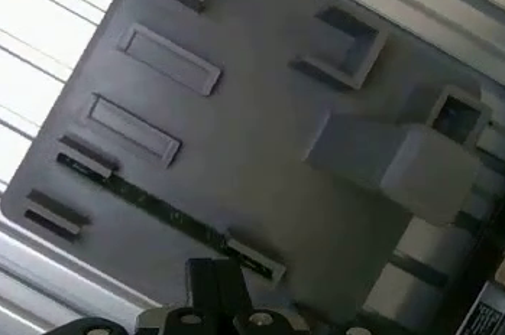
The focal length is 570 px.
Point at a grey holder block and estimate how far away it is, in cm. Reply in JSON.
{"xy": [410, 163], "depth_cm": 19.6}
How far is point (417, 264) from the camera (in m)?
0.34
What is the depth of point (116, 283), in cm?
34.1
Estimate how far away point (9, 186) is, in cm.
33.5
